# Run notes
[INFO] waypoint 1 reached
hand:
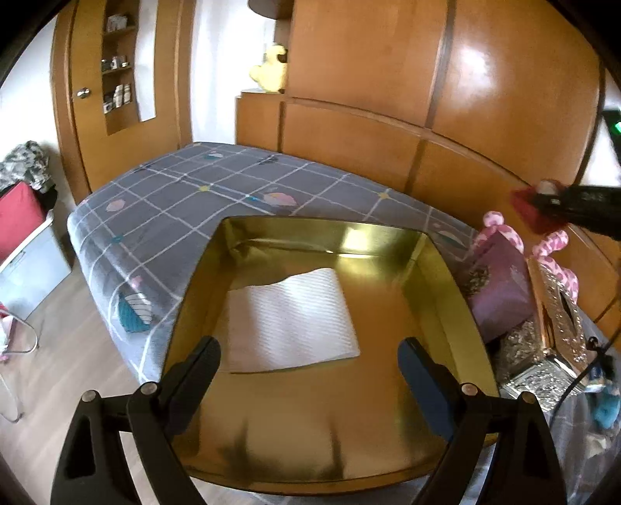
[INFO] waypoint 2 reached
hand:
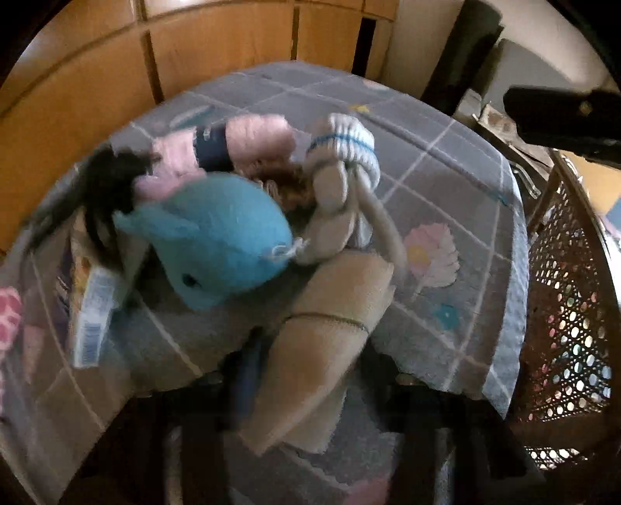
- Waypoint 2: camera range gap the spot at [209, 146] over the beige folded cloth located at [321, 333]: 4.3 cm
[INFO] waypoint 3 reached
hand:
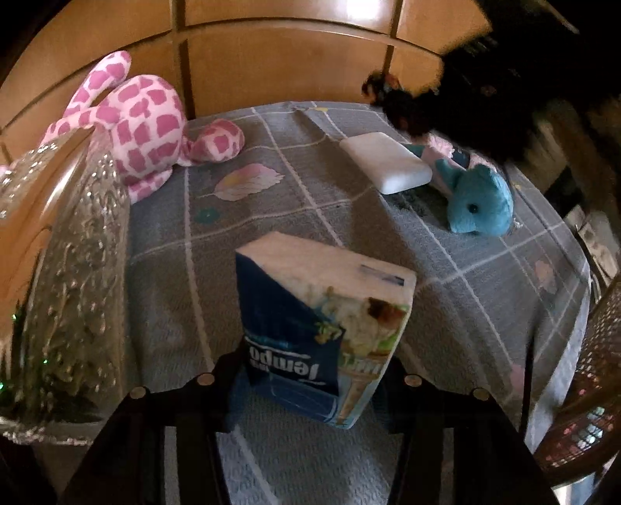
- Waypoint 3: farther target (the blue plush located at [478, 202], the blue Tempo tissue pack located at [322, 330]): the blue plush
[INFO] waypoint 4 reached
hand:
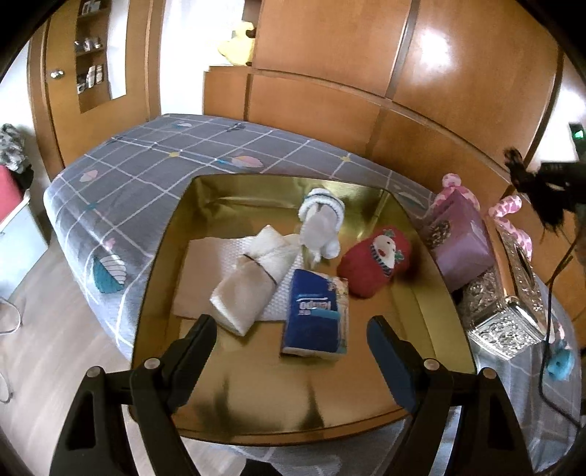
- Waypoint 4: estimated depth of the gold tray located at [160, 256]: 17.7 cm
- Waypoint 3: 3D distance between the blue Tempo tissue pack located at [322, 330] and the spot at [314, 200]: 14.0 cm
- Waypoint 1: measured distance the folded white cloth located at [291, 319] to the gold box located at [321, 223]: 13.2 cm
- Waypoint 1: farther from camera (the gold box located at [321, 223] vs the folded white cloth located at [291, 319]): the gold box
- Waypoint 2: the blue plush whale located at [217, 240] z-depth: 8.6 cm
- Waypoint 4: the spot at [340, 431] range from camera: 12.0 cm
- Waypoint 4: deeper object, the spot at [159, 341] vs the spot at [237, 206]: the spot at [237, 206]
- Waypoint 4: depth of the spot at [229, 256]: 23.6 cm
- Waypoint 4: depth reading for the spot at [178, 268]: 21.7 cm
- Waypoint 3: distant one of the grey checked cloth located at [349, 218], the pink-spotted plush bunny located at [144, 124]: the grey checked cloth
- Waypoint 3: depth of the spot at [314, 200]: 19.0 cm
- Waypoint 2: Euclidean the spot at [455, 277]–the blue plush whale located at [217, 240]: 15.4 cm
